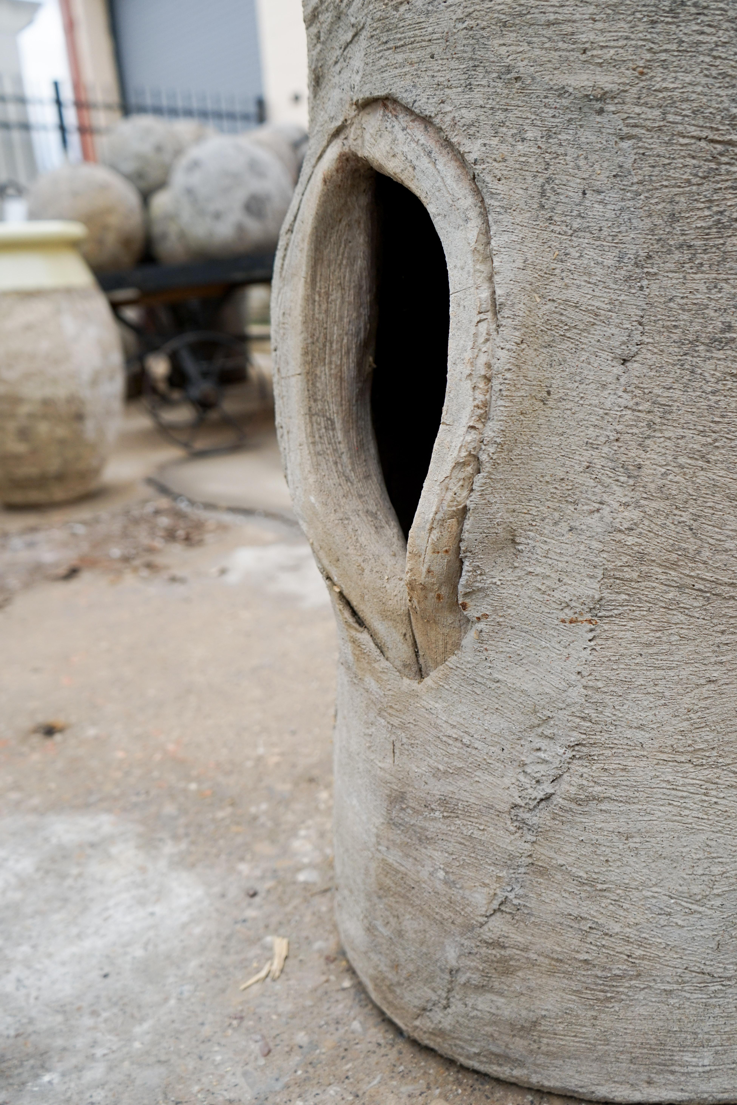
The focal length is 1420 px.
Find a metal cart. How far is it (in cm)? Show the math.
Location: (186, 340)
Edge pixels: (179, 265), (192, 451)
Apparent span = sqrt((192 - 179)**2 + (451 - 265)**2) = 186 px
Real span ~ 56.8 cm
Depth = focal length * real span / apparent span = 1420 * 56.8 / 186 = 433.6 cm
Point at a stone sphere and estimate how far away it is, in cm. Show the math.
Location: (230, 197)
Edge pixels: (215, 137), (242, 252)
Apparent span = sqrt((242 - 215)**2 + (252 - 137)**2) = 118 px
Real span ~ 34.6 cm
Depth = focal length * real span / apparent span = 1420 * 34.6 / 118 = 416.4 cm
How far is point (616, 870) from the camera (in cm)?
201.6
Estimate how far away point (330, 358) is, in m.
2.09
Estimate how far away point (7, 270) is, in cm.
342.8
